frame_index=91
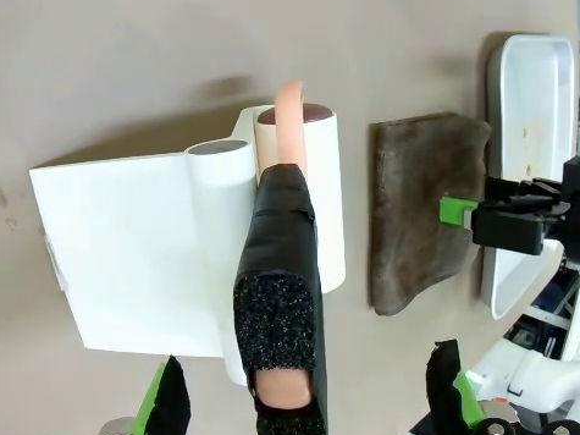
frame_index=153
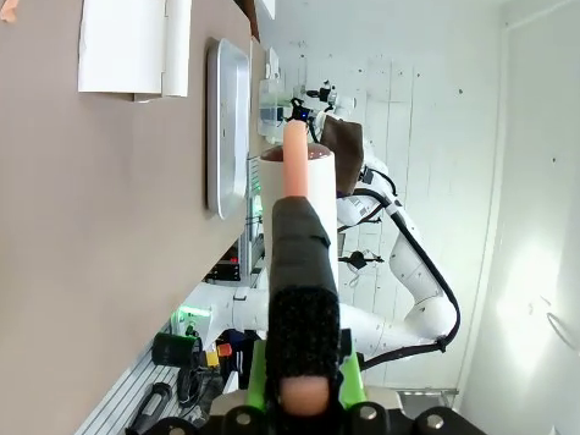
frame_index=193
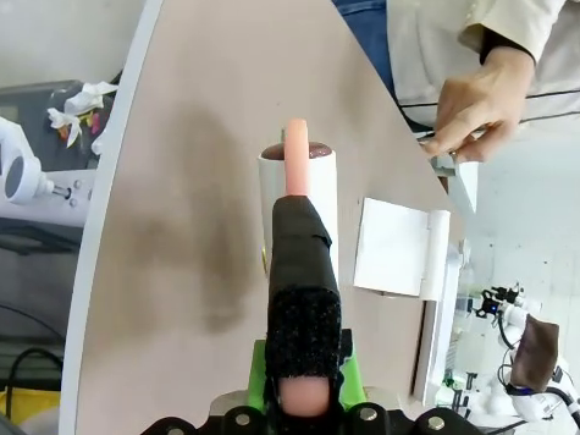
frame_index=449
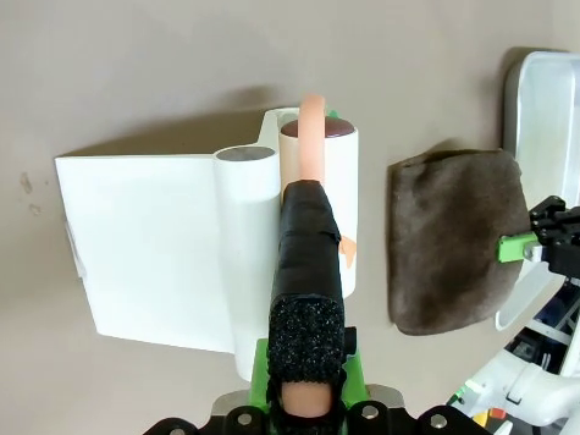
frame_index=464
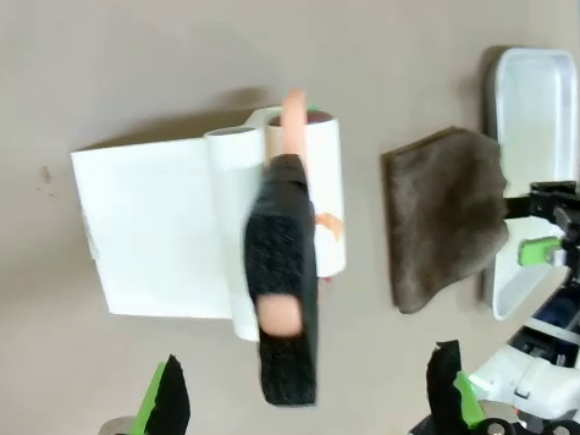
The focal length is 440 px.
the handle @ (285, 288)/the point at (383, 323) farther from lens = the point at (383, 323)
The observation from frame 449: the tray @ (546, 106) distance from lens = 52.0 centimeters
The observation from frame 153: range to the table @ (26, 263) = 31.7 centimeters
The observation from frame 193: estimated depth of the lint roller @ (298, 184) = 17.0 centimeters
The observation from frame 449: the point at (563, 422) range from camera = 70.3 centimeters
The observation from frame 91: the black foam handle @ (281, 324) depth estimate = 10.6 centimeters
